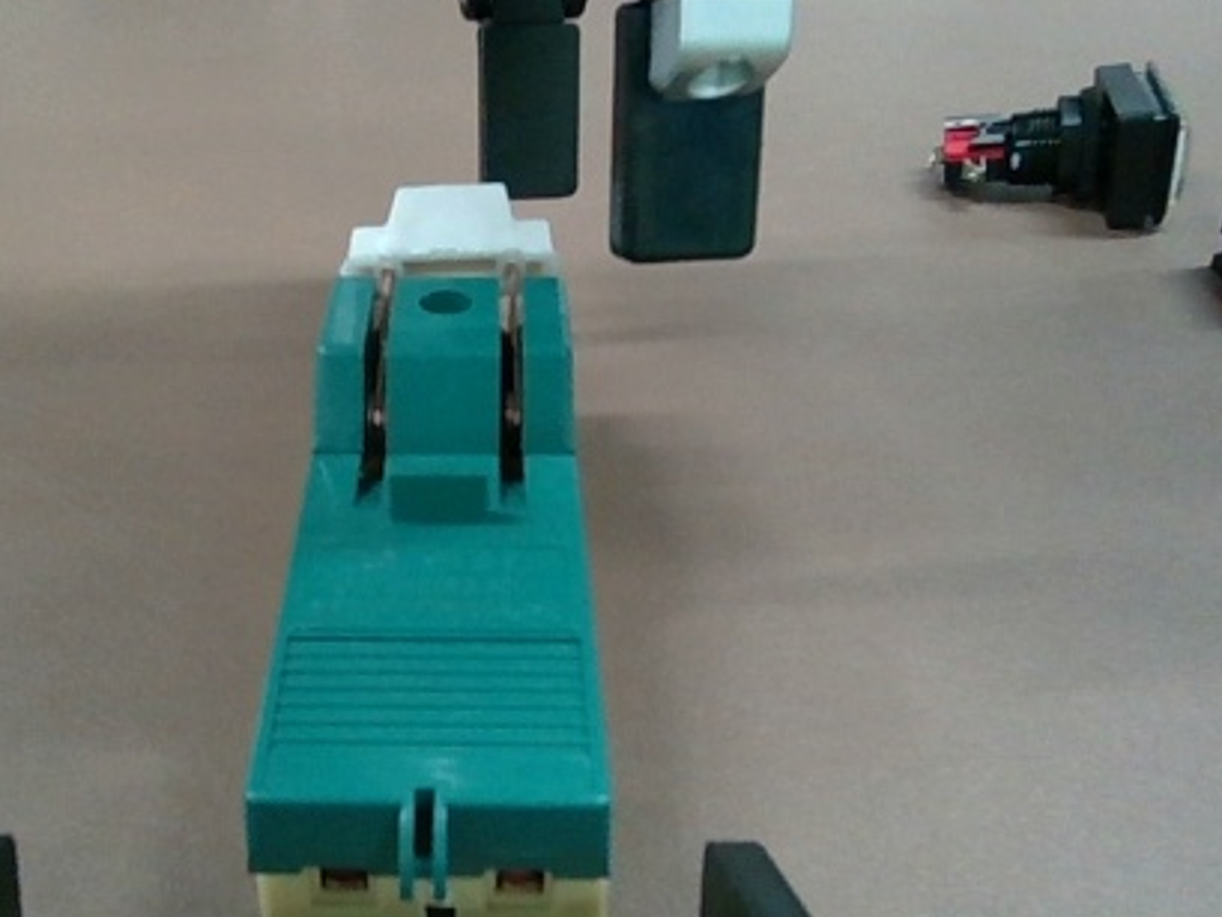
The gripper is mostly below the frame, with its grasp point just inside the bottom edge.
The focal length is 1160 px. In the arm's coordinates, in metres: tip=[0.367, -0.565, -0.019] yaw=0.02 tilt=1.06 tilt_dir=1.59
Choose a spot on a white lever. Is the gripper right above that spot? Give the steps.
White lever: pixel (455, 219)
Going straight down, the gripper lands at: (366, 907)
Gap right in the image ≈ 0.016 m
Gap up in the image ≈ 0.106 m
Image right, in the arm's axes = (cos(yaw), sin(yaw)) = (cos(0.02), sin(0.02)) = (1.000, 0.020)
Image up, in the arm's axes = (-sin(yaw), cos(yaw)) = (-0.020, 1.000)
Move = gap right · image right + gap up · image up = 0.016 · (1.000, 0.020) + 0.106 · (-0.020, 1.000) = (0.014, 0.106) m
Target = tip + move = (0.367, -0.565) + (0.014, 0.106) = (0.381, -0.459) m
Length of the move = √(0.014² + 0.106²) = 0.107 m
Lined up (within 0.02 m)? 0.107 ≥ 0.02, so no
